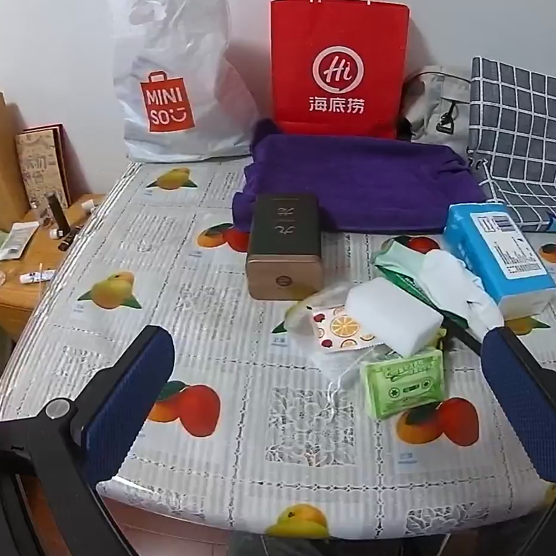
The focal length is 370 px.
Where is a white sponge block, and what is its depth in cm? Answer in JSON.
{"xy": [399, 320], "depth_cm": 31.0}
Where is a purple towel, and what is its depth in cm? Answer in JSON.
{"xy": [372, 185], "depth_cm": 59.1}
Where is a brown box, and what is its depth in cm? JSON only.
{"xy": [282, 266], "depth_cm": 37.7}
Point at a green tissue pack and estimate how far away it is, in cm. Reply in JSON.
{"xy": [399, 385], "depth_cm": 29.1}
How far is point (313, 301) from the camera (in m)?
0.385
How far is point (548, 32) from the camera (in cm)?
63.2
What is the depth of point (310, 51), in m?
0.563
